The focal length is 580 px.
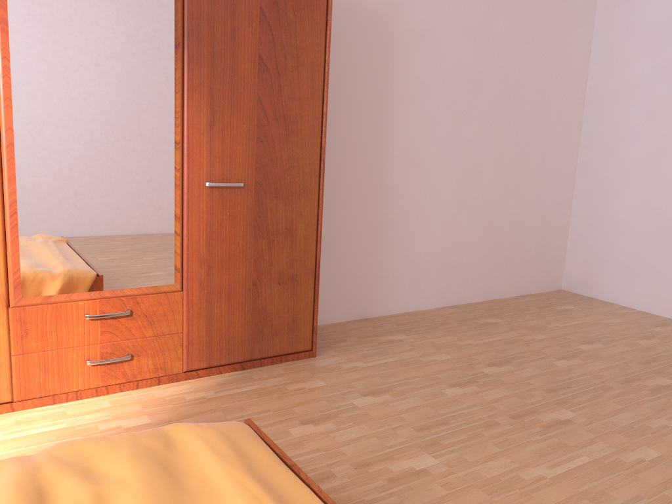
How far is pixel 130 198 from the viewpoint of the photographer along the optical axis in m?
2.40

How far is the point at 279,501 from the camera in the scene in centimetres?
128

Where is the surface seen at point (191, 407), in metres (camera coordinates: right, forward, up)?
(-0.60, 2.43, -0.65)

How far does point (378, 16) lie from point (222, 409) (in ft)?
7.89

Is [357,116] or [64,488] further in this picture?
[357,116]

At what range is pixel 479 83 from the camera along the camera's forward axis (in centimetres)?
398

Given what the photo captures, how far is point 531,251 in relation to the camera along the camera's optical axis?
15.1 feet

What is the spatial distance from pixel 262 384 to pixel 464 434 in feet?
3.08

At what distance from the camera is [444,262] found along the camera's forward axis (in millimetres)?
4104

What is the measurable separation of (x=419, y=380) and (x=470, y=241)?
165cm

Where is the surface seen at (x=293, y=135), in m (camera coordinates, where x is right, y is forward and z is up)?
(-0.20, 2.76, 0.55)

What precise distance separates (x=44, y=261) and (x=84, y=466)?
116 centimetres

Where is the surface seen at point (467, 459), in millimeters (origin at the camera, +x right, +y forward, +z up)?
(481, 2128, -757)

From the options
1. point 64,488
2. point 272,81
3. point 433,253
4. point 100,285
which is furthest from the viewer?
point 433,253

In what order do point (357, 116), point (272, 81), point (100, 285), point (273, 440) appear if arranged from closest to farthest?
point (273, 440), point (100, 285), point (272, 81), point (357, 116)

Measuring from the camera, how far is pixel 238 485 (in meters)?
1.32

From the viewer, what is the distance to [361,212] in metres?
3.63

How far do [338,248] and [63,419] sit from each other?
1.83 metres

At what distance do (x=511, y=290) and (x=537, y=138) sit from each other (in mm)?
1178

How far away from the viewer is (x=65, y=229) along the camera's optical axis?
228cm

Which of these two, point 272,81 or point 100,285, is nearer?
point 100,285

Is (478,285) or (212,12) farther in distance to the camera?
(478,285)

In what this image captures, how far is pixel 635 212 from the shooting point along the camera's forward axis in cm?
435
